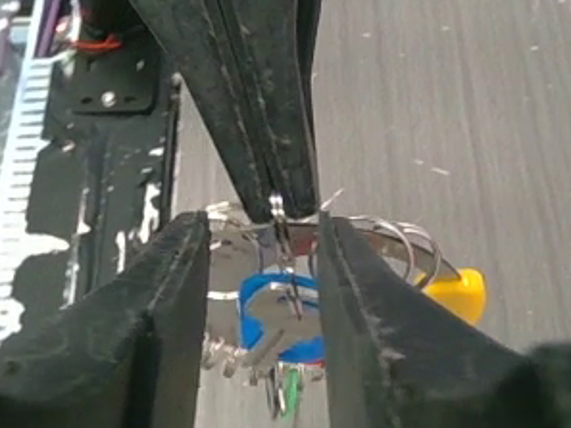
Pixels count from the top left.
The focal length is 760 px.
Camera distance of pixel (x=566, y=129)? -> About 57.2 cm
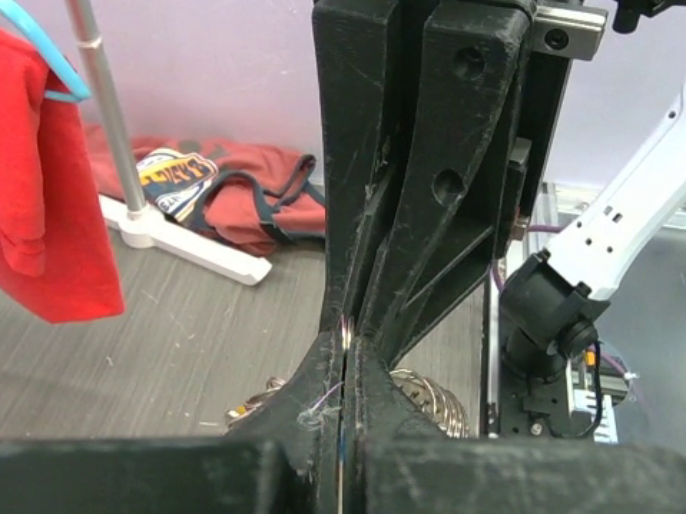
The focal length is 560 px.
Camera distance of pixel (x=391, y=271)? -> About 15.9 cm
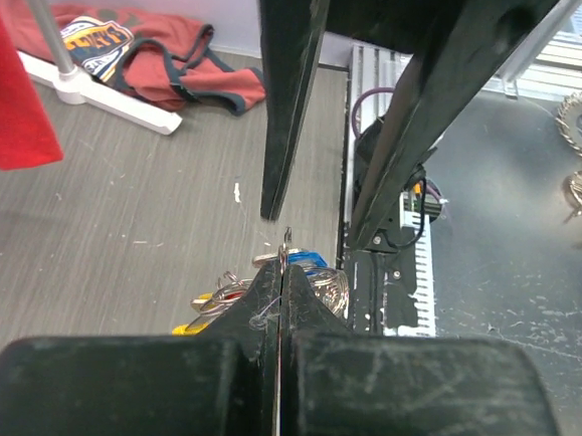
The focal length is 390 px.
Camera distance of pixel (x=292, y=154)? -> About 12.3 cm
